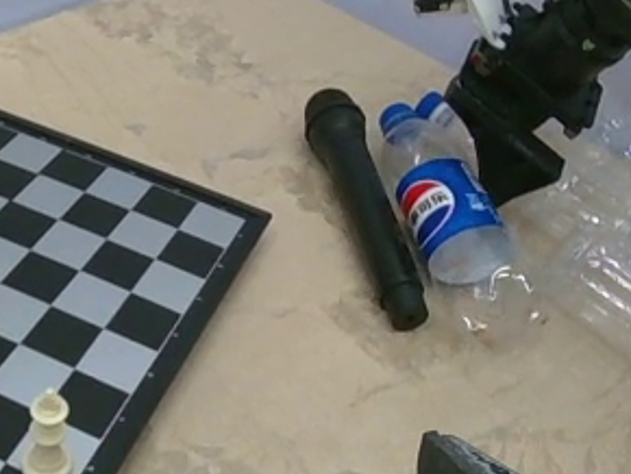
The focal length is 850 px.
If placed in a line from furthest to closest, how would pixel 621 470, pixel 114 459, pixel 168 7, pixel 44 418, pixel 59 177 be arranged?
1. pixel 168 7
2. pixel 59 177
3. pixel 621 470
4. pixel 114 459
5. pixel 44 418

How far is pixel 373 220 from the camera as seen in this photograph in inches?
24.06

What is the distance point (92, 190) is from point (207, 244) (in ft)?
0.298

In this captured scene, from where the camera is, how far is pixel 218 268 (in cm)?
54.9

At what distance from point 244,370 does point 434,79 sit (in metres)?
0.446

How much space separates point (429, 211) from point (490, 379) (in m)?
0.125

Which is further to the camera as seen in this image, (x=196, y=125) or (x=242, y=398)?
(x=196, y=125)

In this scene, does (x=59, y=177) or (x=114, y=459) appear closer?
(x=114, y=459)

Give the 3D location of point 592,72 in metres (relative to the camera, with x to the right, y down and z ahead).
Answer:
(0.182, -0.107, 0.597)

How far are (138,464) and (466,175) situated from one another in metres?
0.321

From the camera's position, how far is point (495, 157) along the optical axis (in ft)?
2.066

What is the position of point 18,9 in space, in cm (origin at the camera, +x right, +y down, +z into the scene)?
(-28.0, -21.4, 79.1)

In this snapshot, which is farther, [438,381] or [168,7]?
[168,7]

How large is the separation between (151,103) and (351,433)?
13.83 inches

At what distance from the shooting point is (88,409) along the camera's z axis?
17.25 inches

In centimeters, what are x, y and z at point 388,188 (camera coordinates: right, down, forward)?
(5.6, -3.7, 68.8)

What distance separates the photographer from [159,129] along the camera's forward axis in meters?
0.687

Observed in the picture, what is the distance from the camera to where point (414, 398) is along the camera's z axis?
0.532m

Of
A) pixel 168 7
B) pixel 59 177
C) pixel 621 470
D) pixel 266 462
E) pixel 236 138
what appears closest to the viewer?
pixel 266 462

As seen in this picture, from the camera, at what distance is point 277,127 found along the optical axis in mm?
730

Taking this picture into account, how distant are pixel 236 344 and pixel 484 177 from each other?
0.773 feet

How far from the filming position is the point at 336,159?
65.7cm

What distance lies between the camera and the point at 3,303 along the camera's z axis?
478 mm
